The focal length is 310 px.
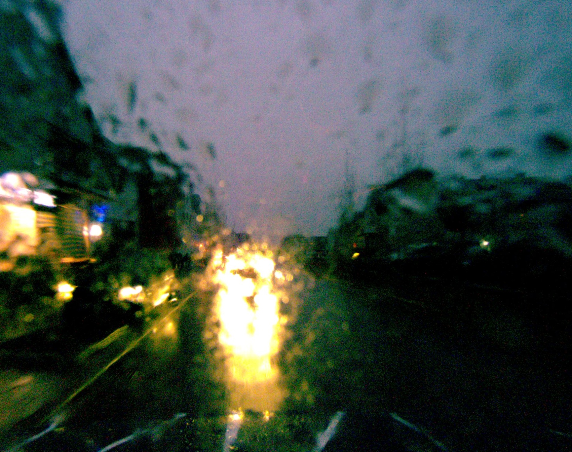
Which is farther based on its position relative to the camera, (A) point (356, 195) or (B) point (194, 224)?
(B) point (194, 224)

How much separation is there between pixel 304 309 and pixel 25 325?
6935 millimetres

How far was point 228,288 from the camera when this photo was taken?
14256 mm

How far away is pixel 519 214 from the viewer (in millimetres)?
28933

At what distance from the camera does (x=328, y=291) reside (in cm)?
1212

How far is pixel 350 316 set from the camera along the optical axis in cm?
767

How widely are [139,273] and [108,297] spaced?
1.89 meters

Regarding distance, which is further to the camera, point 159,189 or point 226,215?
point 226,215

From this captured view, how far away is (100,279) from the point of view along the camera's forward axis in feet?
18.4

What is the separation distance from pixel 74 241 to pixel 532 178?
38.2 m

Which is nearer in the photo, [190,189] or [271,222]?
[190,189]

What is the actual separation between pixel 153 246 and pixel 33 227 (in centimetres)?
1446

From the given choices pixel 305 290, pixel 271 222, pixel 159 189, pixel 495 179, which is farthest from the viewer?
pixel 271 222

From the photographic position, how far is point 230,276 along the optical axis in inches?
581

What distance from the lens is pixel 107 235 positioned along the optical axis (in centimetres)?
1446

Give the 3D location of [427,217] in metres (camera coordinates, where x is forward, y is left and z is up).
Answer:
(44.17, -18.00, 0.85)

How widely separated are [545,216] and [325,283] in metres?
23.9

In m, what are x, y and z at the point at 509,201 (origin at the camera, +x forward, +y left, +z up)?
(28.72, -17.83, 1.80)

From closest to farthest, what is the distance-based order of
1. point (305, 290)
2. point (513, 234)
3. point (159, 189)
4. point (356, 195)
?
point (305, 290), point (356, 195), point (159, 189), point (513, 234)

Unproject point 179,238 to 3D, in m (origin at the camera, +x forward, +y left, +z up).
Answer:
(31.60, 11.61, -1.25)

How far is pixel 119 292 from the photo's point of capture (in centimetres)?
571

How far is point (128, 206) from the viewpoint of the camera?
1631 cm

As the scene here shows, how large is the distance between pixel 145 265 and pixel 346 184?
13.6 meters
